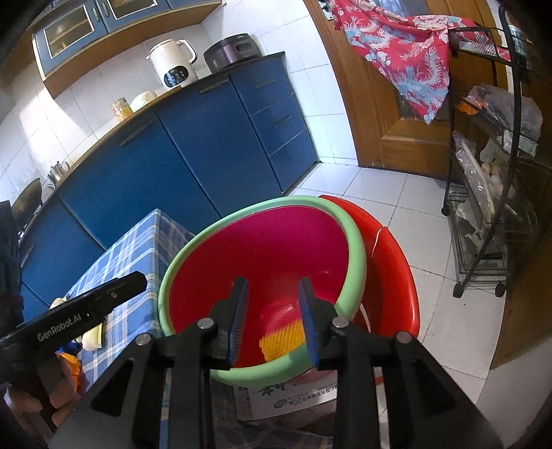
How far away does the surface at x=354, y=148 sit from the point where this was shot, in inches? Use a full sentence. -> Seen from the camera, the surface at x=354, y=148 lies at a depth of 44.5 in.
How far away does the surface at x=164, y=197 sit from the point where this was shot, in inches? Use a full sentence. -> Seen from the camera, the surface at x=164, y=197 lies at a depth of 28.9 in.
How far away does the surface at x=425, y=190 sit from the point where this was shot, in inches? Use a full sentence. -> Seen from the camera, the surface at x=425, y=190 lies at a depth of 33.7 in.
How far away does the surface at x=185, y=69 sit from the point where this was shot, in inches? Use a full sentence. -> Seen from the camera, the surface at x=185, y=69 lies at a depth of 27.3 in.
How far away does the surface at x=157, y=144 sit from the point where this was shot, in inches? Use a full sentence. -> Seen from the camera, the surface at x=157, y=144 lies at a depth of 25.9 in.
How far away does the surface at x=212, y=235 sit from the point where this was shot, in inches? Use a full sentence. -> Seen from the camera, the surface at x=212, y=235 lies at a depth of 12.5 in.
